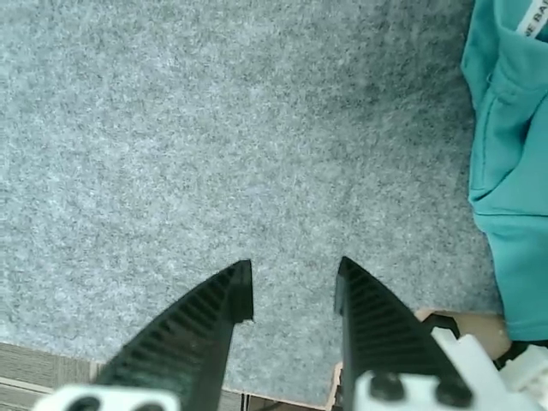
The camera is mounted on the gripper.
Where along the depth axis is the spot at <394, 171>, counting from the camera, in metres? -> 0.206
Roughly how much farther back than the spot at <339, 80> is the spot at <104, 244>, in metres? -> 0.043
How far back from the lens is the spot at <437, 270>, in metres? -> 0.216
Is the spot at <539, 131> nearer than 0.1 meters to the camera or not? -> No
The spot at <140, 22> and the spot at <104, 244>: distance, in metres? -> 0.130
what is distance of the spot at <140, 22> to the camera
Measure in metres. -> 0.199
For this image, determine the depth of the spot at <104, 285>. Measure in metres. -> 0.249
